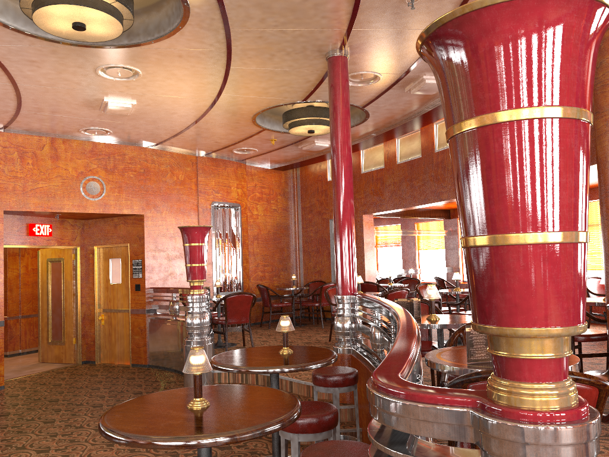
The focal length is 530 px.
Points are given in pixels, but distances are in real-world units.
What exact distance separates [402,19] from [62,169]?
5.62 meters

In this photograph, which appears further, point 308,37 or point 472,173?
point 308,37

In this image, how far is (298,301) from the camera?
10310 millimetres

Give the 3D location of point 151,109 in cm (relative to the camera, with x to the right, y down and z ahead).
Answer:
(-196, -162, 675)

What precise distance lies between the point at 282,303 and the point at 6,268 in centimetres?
528

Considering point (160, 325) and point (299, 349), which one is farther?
point (160, 325)

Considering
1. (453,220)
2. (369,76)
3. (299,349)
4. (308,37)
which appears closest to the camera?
(299,349)

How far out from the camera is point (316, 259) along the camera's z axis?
36.3ft

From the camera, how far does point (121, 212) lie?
8.31 metres

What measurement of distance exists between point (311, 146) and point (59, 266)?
4828 mm

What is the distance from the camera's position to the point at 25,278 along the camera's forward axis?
1029cm

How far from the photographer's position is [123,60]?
5153 mm

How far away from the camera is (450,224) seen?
1171 centimetres

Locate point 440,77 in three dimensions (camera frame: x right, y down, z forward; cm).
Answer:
(28, -33, 109)

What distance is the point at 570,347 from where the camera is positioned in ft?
3.36

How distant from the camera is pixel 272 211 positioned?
431 inches

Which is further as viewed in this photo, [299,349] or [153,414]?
[299,349]

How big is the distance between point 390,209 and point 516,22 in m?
8.49

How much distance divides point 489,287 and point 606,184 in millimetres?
3869

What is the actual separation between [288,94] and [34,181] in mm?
4014

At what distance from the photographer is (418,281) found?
1020 cm

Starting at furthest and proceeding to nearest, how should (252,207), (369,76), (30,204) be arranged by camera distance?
(252,207) > (30,204) > (369,76)

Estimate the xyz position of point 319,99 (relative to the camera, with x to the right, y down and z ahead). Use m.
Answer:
(0.18, -1.70, 6.58)
